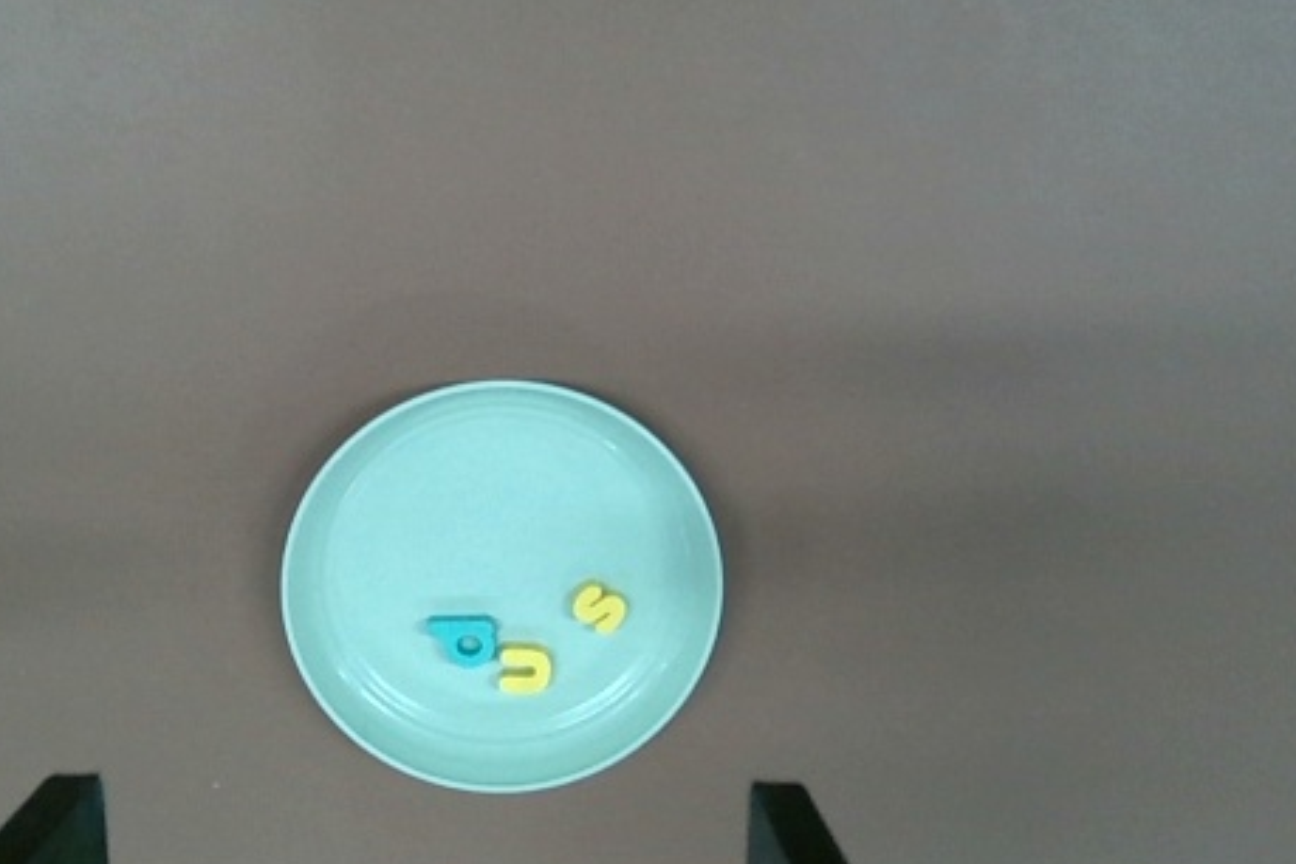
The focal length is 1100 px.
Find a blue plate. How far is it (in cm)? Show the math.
Position in the image: (492, 495)
Edges: (283, 587), (721, 587)
Apparent span = 721 - 283 = 438 px
Real span ≈ 19.6 cm
Distance from the camera = focal length * real span / apparent span = 1100 * 19.6 / 438 = 49.2 cm
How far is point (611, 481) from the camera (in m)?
0.50
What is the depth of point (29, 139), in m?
0.47
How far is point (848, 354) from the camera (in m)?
0.49
